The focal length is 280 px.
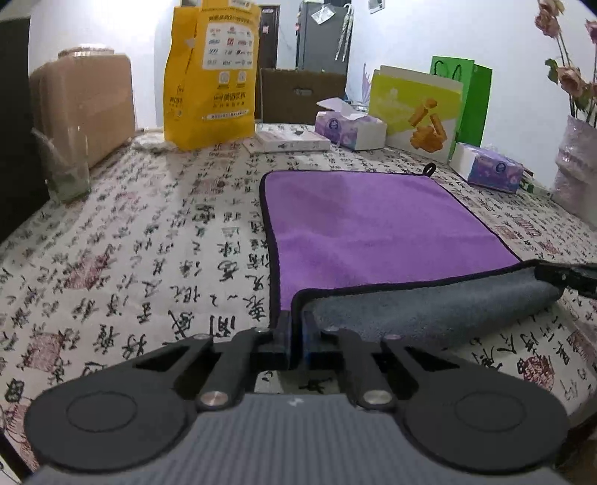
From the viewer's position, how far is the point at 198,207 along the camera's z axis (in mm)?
298

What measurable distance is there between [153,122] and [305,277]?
280.7 cm

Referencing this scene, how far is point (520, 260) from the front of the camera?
247 millimetres

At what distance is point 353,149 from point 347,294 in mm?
415

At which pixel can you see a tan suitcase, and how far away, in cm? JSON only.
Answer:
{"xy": [86, 105], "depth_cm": 33.2}

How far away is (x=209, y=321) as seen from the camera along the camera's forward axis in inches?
6.89

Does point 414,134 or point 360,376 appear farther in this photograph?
point 414,134

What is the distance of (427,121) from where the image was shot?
0.509 metres

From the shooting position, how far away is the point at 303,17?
7.239ft

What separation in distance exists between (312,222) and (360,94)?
245.9 centimetres

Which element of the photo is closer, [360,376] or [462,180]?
[360,376]

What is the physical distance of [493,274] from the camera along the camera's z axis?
210 mm

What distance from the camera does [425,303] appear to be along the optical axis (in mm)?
173

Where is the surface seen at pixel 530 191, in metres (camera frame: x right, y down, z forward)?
(0.562, -0.137, 0.485)

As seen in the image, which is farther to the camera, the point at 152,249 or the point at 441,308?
the point at 152,249

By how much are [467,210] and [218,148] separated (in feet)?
1.443

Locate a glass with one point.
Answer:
(67, 164)

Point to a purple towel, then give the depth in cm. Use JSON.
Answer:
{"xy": [373, 224], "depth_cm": 28.2}

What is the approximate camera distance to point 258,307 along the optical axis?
0.621 ft

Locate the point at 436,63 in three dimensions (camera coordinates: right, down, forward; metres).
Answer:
(0.364, -0.484, 0.542)

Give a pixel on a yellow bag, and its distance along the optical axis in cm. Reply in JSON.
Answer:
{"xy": [211, 71], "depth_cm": 39.9}
